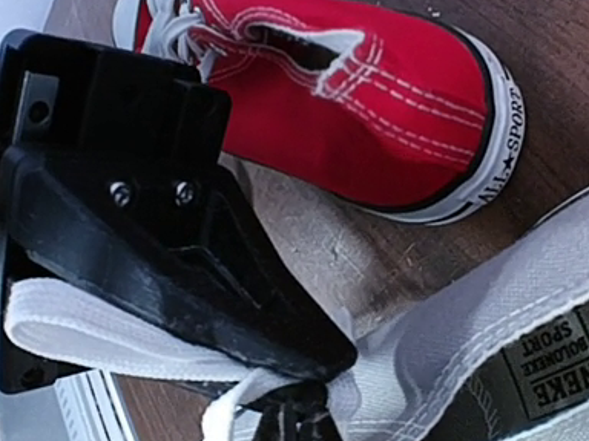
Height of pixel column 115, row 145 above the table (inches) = 4
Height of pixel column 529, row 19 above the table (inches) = 0
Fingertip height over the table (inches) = 3
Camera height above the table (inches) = 6
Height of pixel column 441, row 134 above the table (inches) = 2
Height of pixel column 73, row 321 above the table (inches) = 5
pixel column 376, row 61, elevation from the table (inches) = 3
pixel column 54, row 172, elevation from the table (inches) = 5
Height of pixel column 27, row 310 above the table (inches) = 5
